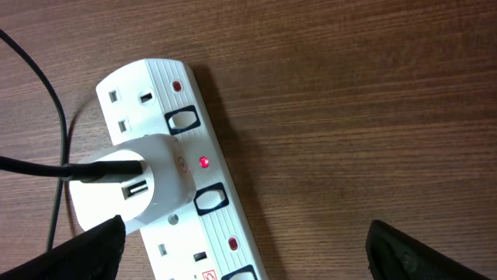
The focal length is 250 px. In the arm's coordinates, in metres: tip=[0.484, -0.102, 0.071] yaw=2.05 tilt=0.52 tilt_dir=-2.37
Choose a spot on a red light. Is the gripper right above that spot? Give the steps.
Red light: at (204, 160)
Spot straight below the gripper: (265, 197)
Gap right in the picture ≈ -0.039 m
Gap up in the picture ≈ 0.026 m
Picture right, in the arm's axes = (cos(yaw), sin(yaw)) = (cos(2.05), sin(2.05)) = (-0.461, 0.887)
Picture up, in the arm's axes = (-sin(yaw), cos(yaw)) = (-0.887, -0.461)
Move = gap right × picture right + gap up × picture up = -0.039 × (-0.461, 0.887) + 0.026 × (-0.887, -0.461) = (-0.005, -0.047) m
New position = tip + move = (0.484, -0.102) + (-0.005, -0.047) = (0.479, -0.149) m
Distance to move = √((-0.005)² + (-0.047)²) = 0.047 m
Lined up (within 0.02 m)? 0.047 ≥ 0.02, so no
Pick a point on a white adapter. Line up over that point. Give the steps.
White adapter: at (142, 198)
Spot straight below the gripper: (265, 197)
Gap right in the picture ≈ -0.058 m
Gap up in the picture ≈ 0.006 m
Picture right, in the arm's axes = (cos(yaw), sin(yaw)) = (cos(2.05), sin(2.05)) = (-0.461, 0.887)
Picture up, in the arm's axes = (-sin(yaw), cos(yaw)) = (-0.887, -0.461)
Move = gap right × picture right + gap up × picture up = -0.058 × (-0.461, 0.887) + 0.006 × (-0.887, -0.461) = (0.021, -0.054) m
New position = tip + move = (0.484, -0.102) + (0.021, -0.054) = (0.505, -0.156) m
Distance to move = √(0.021² + (-0.054)²) = 0.058 m
Lined up before moving (within 0.02 m)? 0.058 ≥ 0.02, so no
